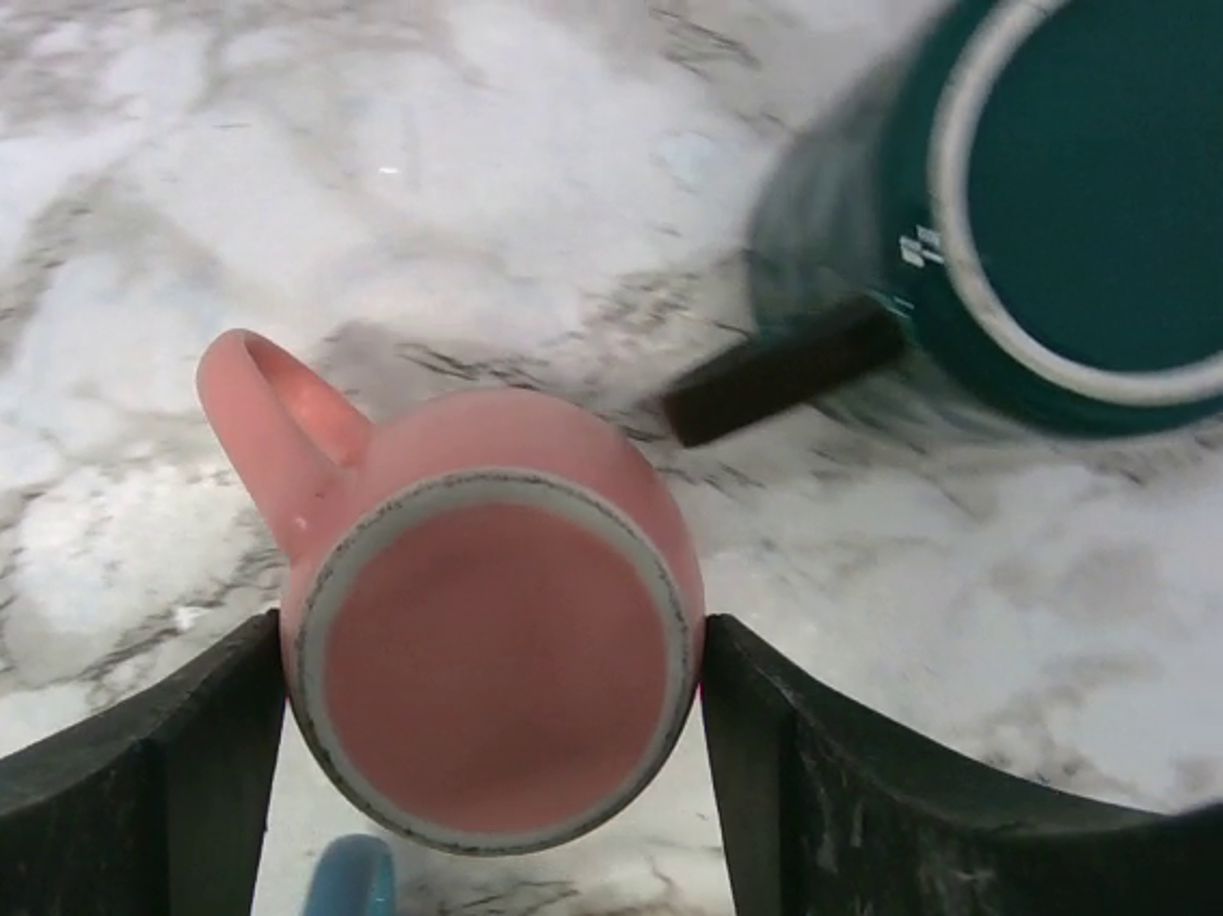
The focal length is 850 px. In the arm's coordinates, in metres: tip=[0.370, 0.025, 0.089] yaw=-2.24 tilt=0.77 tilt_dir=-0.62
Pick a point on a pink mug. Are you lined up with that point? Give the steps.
Pink mug: at (495, 595)
Spot straight below the gripper: (505, 635)
Gap right in the image: about 0.002 m
Gap up in the image: about 0.013 m
Image right, in the arm's axes = (cos(yaw), sin(yaw)) = (cos(-2.24), sin(-2.24)) = (-0.620, -0.784)
Image up, in the arm's axes = (-sin(yaw), cos(yaw)) = (0.784, -0.620)
Move = gap right * image right + gap up * image up = 0.002 * (-0.620, -0.784) + 0.013 * (0.784, -0.620) = (0.009, -0.010) m
New position = tip + move = (0.370, 0.025) + (0.009, -0.010) = (0.379, 0.015) m
Length of the move = sqrt(0.009^2 + (-0.010)^2) = 0.013 m
Lined up (within 0.02 m)? 0.013 < 0.02, so yes
